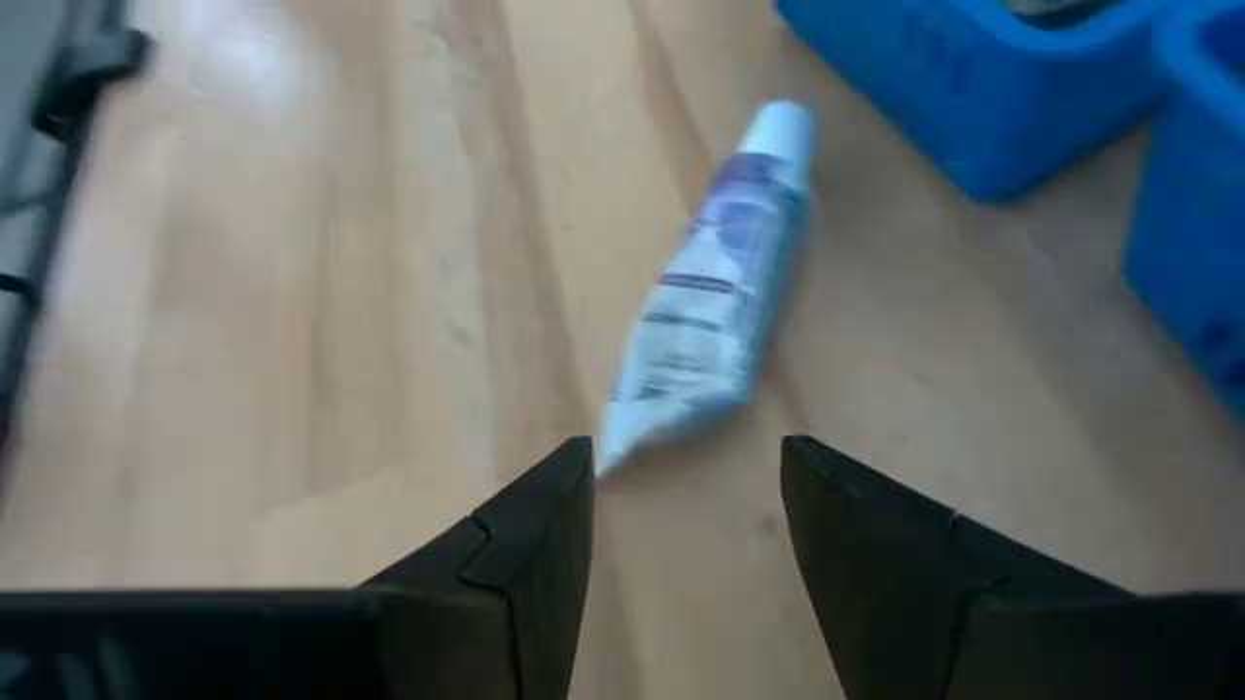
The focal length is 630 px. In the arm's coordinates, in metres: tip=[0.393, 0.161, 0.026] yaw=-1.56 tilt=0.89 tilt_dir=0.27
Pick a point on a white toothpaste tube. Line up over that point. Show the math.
White toothpaste tube: pixel (697, 339)
Going straight down, the gripper lands at: (715, 502)
Gap right in the image: about 0.001 m
Gap up in the image: about 0.031 m
Image right, in the arm's axes = (cos(yaw), sin(yaw)) = (cos(-1.56), sin(-1.56)) = (0.011, -1.000)
Image up, in the arm's axes = (-sin(yaw), cos(yaw)) = (1.000, 0.011)
Move = gap right * image right + gap up * image up = 0.001 * (0.011, -1.000) + 0.031 * (1.000, 0.011) = (0.031, -0.001) m
Target = tip + move = (0.393, 0.161) + (0.031, -0.001) = (0.424, 0.160) m
Length of the move = sqrt(0.031^2 + (-0.001)^2) = 0.031 m
Lined up before the move (within 0.02 m)? 0.031 >= 0.02, so no
